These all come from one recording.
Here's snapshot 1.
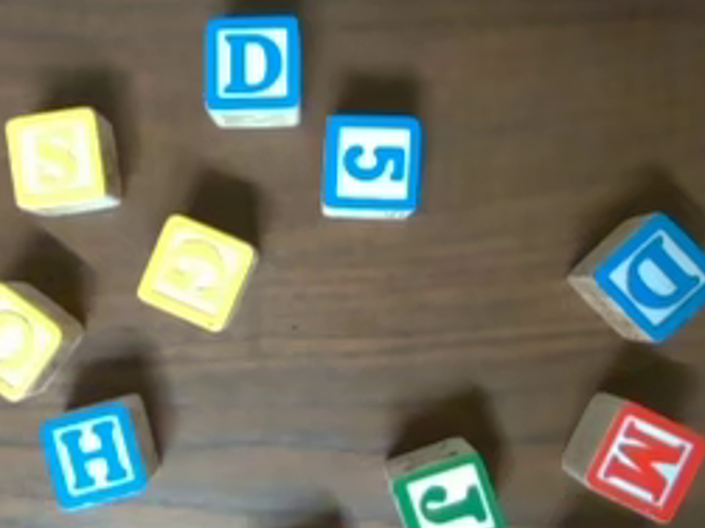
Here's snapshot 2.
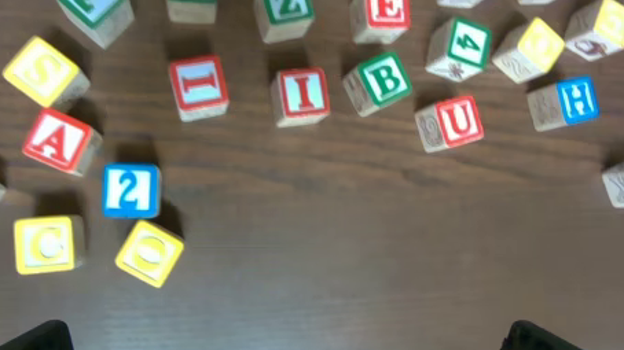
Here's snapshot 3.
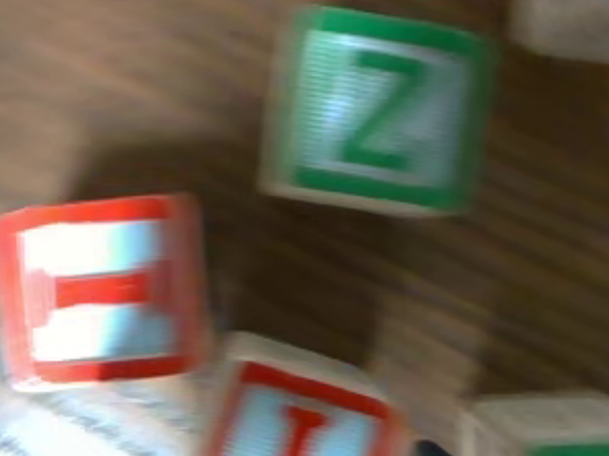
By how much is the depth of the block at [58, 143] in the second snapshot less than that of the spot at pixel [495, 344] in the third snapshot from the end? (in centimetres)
8.4
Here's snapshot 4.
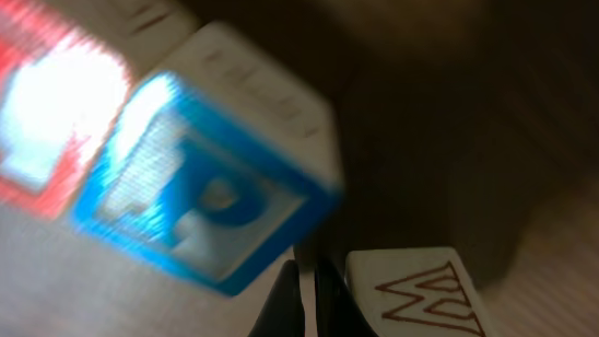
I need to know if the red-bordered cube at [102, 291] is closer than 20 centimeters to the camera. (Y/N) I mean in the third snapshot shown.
Y
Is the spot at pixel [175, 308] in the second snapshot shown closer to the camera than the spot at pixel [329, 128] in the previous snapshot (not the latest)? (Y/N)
N
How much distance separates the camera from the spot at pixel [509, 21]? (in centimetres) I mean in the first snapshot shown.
33.1
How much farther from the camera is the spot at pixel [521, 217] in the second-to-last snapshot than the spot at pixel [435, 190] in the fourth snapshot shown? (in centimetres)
6.0
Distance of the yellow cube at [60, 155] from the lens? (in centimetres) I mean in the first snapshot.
29.3
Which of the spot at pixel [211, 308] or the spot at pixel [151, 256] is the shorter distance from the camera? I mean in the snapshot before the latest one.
spot at pixel [151, 256]
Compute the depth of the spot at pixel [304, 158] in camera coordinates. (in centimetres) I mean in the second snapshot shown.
31.0
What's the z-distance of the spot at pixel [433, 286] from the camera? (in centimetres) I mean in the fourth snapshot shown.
8.5
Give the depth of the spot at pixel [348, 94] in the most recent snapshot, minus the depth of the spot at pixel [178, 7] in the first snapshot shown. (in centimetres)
-25.4
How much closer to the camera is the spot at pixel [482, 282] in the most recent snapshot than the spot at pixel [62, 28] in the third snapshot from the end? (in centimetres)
17.2
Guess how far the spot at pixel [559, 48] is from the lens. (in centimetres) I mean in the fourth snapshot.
6.7
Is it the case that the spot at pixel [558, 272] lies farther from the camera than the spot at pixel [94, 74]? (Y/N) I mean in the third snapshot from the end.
Y
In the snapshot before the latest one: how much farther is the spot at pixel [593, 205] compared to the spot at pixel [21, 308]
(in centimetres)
4.4
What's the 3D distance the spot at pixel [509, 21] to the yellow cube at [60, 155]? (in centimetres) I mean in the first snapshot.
16.1
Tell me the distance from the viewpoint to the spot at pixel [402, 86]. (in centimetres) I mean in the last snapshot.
7.2
